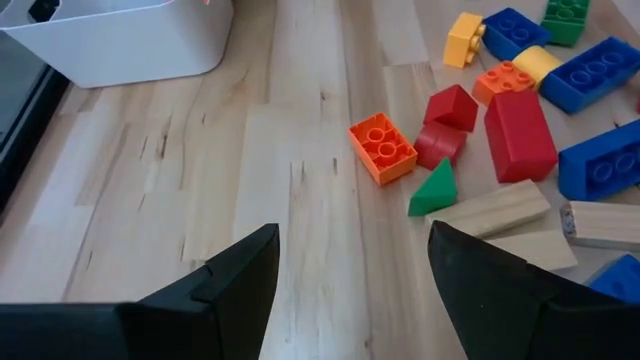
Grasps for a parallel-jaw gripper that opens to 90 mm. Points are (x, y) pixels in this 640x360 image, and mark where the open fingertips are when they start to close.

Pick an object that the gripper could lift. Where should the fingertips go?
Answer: [[350, 170], [411, 139]]

